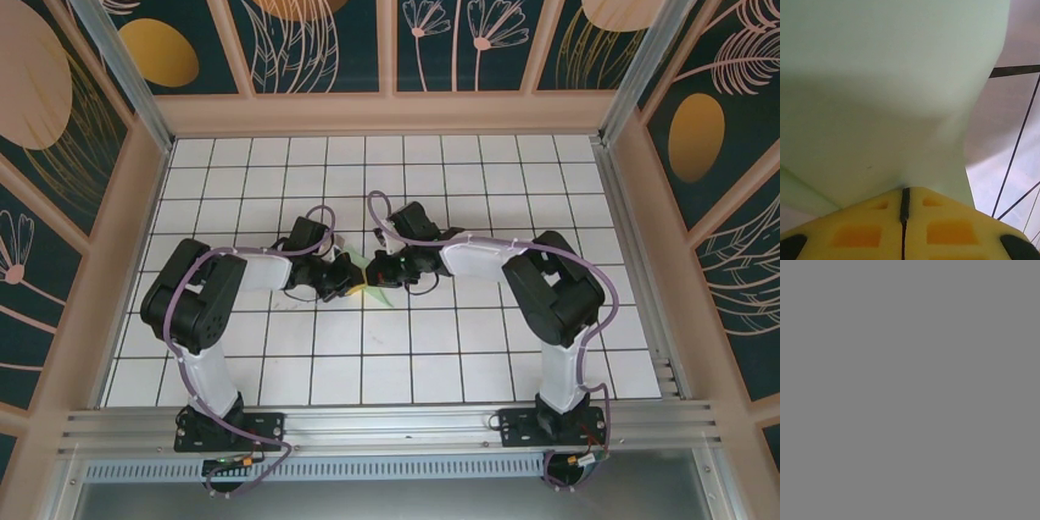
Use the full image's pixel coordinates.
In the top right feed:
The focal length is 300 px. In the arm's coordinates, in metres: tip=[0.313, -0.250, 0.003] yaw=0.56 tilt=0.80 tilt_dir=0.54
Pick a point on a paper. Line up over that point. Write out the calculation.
Paper: pixel (839, 43)
Where the gripper would land: (899, 199)
Error right in the picture ~ -0.016 m
Error up in the picture ~ 0.055 m
Picture right, in the arm's axes = (cos(yaw), sin(yaw)) = (cos(0.56), sin(0.56)) = (0.847, 0.531)
Picture up, in the arm's axes = (-sin(yaw), cos(yaw)) = (-0.531, 0.847)
Move = error right * picture right + error up * picture up = -0.016 * (0.847, 0.531) + 0.055 * (-0.531, 0.847) = (-0.043, 0.038) m
Target = tip + move = (0.313, -0.250) + (-0.043, 0.038) = (0.270, -0.212) m
Distance to move = sqrt((-0.043)**2 + 0.038**2) = 0.057 m
Lined up before the move (within 0.02 m)? 0.057 >= 0.02, so no
